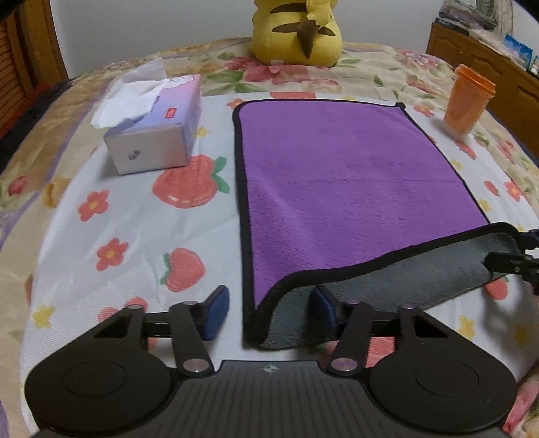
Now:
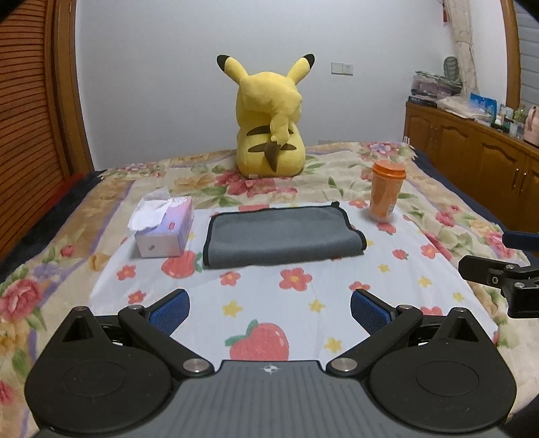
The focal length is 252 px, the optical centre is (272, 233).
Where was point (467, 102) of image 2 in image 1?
[502, 41]
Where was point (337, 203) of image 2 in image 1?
[402, 105]
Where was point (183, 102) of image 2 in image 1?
out of view
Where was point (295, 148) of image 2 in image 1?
[333, 35]
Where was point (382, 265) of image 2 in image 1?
[481, 200]
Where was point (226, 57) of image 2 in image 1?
out of view
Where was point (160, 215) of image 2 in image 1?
[149, 100]
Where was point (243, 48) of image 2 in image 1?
out of view
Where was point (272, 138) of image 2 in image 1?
[309, 16]
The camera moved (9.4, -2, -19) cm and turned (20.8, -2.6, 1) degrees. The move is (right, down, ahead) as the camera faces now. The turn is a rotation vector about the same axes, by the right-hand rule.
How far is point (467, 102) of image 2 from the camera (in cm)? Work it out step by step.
Same point in image 1: (502, 41)
Lens distortion: too large to triangulate
Depth ≈ 114.2 cm
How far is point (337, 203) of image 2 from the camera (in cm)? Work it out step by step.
Same point in image 1: (402, 105)
Lens distortion: too large to triangulate
Depth ≈ 62.2 cm
